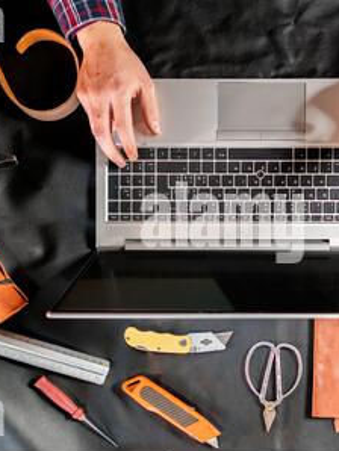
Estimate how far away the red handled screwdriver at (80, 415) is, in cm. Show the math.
Edges: (35, 378), (115, 446)
True span parallel to the image plane ≈ 16.3 cm
Span in pixels = √((115 - 35)² + (446 - 378)²) = 105 px
Focal length ≈ 600 px
Depth = focal length · true span / span in pixels = 600 · 16.3 / 105 = 93.1 cm
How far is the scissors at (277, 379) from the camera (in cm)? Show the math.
Edges: (268, 341), (268, 432)
True span parallel to the image plane ≈ 14.1 cm
Span in pixels = 432 - 341 = 91 px
Depth = focal length · true span / span in pixels = 600 · 14.1 / 91 = 93.0 cm
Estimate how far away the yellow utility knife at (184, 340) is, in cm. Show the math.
Edges: (123, 339), (228, 343)
True span parallel to the image plane ≈ 16.2 cm
Span in pixels = √((228 - 123)² + (343 - 339)²) = 105 px
Depth = focal length · true span / span in pixels = 600 · 16.2 / 105 = 92.6 cm
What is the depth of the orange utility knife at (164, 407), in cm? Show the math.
Edges: (122, 382), (218, 445)
True span parallel to the image plane ≈ 17.9 cm
Span in pixels = √((218 - 122)² + (445 - 382)²) = 115 px
Depth = focal length · true span / span in pixels = 600 · 17.9 / 115 = 93.4 cm
